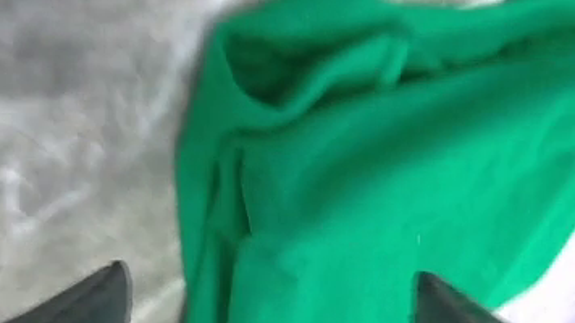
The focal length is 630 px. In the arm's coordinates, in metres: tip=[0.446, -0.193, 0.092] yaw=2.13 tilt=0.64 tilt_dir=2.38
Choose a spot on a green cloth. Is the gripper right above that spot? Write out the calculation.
Green cloth: at (373, 139)
Where the gripper would land: (130, 126)
Gap right in the image ≈ 0.071 m
Gap up in the image ≈ -0.014 m
Image right, in the arm's axes = (cos(yaw), sin(yaw)) = (cos(2.13), sin(2.13)) = (-0.531, 0.848)
Image up, in the arm's axes = (-sin(yaw), cos(yaw)) = (-0.848, -0.531)
Move = gap right × image right + gap up × image up = 0.071 × (-0.531, 0.848) + (-0.014) × (-0.848, -0.531) = (-0.026, 0.068) m
New position = tip + move = (0.446, -0.193) + (-0.026, 0.068) = (0.420, -0.125) m
Distance to move = √((-0.026)² + 0.068²) = 0.073 m
Lined up (within 0.02 m)? 0.073 ≥ 0.02, so no
